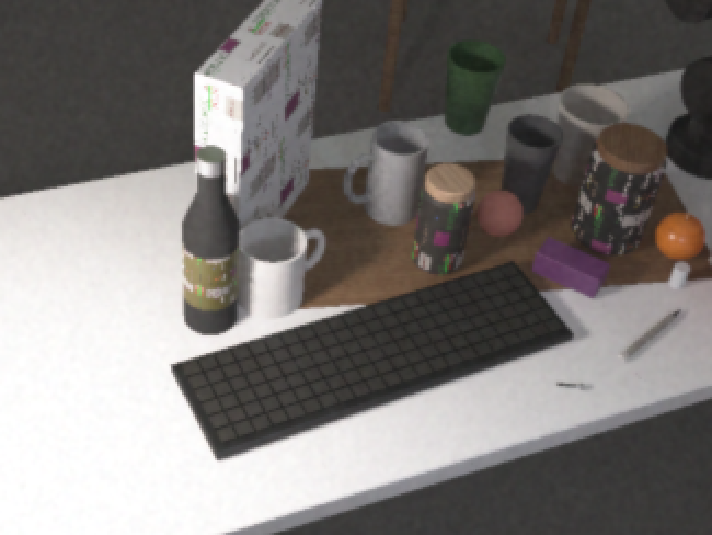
<question>How distant is the mug near [274, 281] from the ball near [500, 213], in m? Format: JSON</question>
<answer>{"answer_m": 0.31}</answer>
<question>How distant is the surface at [518, 213] from the jar near [443, 218], in m? Format: JSON</question>
<answer>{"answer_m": 0.14}</answer>
<question>How distant is the surface at [518, 329] from the surface at [610, 156], in m? Format: JSON</question>
<answer>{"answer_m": 0.23}</answer>
<question>How distant is the surface at [75, 38] from the surface at [590, 457], in m? Format: JSON</question>
<answer>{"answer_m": 1.55}</answer>
<question>How distant is the surface at [296, 185] from the surface at [548, 457], in m? Format: JSON</question>
<answer>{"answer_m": 0.79}</answer>
<question>Work out how far the jar near [443, 218] is from the camera's viewpoint. Use m. Format: JSON</question>
<answer>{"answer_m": 1.36}</answer>
